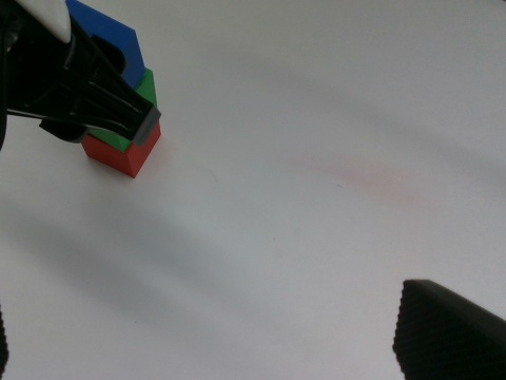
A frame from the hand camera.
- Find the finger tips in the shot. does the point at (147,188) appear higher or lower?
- Higher
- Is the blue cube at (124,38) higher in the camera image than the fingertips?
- Yes
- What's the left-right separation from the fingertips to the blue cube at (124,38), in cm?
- 4.6 centimeters to the left
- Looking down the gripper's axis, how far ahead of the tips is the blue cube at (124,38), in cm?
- About 21.1 centimeters
